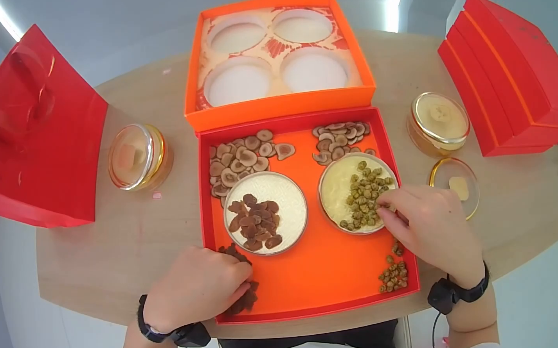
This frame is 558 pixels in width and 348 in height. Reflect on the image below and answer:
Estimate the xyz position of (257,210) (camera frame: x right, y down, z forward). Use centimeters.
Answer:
(-2.9, 5.0, 32.7)

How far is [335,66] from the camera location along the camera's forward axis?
1.273 feet

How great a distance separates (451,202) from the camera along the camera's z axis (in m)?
0.221

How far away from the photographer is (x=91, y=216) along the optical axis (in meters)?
0.388

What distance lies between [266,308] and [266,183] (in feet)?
0.610

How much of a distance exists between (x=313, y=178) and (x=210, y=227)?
0.180 metres

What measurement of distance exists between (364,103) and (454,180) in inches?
8.16

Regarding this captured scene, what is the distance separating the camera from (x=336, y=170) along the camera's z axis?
0.335 m

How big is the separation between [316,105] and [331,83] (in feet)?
0.246

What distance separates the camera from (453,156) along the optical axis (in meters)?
0.364

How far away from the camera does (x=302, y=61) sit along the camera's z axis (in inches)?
15.50

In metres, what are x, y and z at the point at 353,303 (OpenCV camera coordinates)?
(0.106, 0.188, 0.301)

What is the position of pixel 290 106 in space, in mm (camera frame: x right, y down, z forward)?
(16, -99, 348)

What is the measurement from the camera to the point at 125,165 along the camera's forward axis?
1.186 ft

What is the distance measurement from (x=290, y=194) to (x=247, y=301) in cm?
17.5

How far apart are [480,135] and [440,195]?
29.0cm

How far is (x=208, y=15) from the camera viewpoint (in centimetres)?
41.6

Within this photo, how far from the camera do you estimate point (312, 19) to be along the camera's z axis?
1.428 ft
